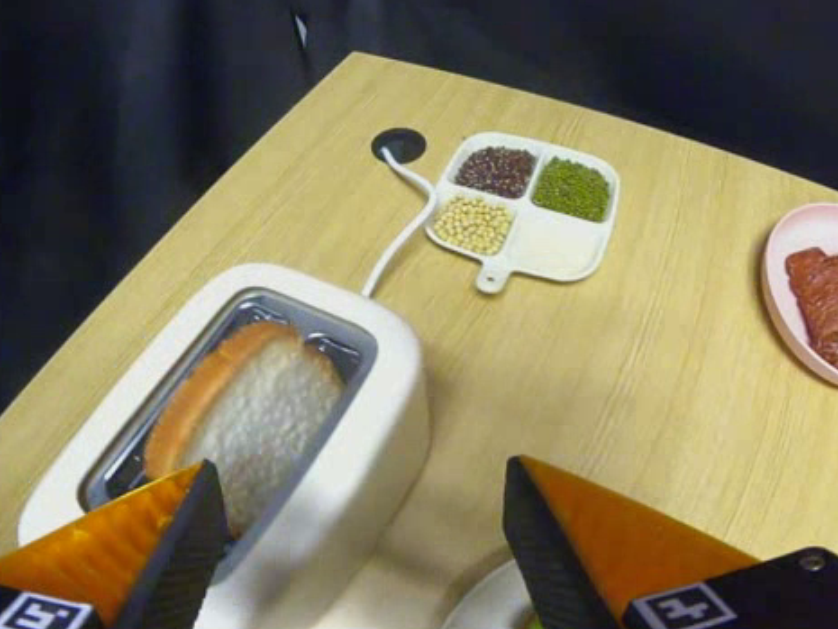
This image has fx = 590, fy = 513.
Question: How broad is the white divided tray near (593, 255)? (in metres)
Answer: Something like 0.159 metres.

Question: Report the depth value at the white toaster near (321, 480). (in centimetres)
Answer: Maybe 21.3 centimetres.

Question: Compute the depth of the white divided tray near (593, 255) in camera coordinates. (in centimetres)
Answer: Maybe 45.3 centimetres.

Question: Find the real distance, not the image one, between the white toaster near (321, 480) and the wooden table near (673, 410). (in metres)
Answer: Straight line: 0.286 metres.

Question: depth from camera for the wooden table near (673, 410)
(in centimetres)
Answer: Close to 36.7 centimetres.

